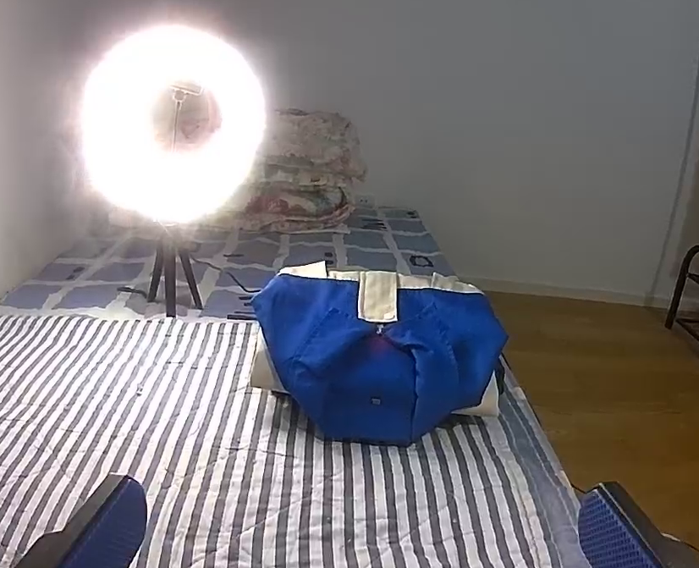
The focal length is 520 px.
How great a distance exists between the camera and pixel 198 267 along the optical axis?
3.852 feet

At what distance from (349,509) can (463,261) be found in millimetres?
1706

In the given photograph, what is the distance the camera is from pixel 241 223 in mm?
1468

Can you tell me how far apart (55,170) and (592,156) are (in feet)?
6.587

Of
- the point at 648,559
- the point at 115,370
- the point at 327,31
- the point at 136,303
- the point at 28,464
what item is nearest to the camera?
the point at 648,559

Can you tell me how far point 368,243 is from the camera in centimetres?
147.0

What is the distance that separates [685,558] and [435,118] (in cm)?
198.4

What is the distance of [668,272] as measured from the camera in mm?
2235

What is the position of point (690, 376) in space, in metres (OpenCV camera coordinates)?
(1.238, 0.312, 1.575)

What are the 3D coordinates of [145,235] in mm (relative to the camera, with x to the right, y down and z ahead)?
(-572, -141, 1382)

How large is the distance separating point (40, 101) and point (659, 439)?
1845mm

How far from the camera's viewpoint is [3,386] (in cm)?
63.3

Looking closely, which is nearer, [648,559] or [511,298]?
[648,559]

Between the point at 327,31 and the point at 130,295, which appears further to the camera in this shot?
the point at 327,31

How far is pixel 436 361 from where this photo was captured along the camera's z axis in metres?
0.586

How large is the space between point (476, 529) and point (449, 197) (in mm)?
1667

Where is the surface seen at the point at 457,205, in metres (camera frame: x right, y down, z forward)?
(0.427, -0.316, 2.033)

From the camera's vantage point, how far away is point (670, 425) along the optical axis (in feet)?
4.188

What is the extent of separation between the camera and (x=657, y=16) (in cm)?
181.2

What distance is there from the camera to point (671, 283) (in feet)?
7.366

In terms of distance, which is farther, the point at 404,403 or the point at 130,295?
the point at 130,295

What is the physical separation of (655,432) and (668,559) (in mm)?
1467

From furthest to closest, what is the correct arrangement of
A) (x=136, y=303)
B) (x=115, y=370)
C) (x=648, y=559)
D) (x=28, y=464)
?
1. (x=136, y=303)
2. (x=115, y=370)
3. (x=28, y=464)
4. (x=648, y=559)
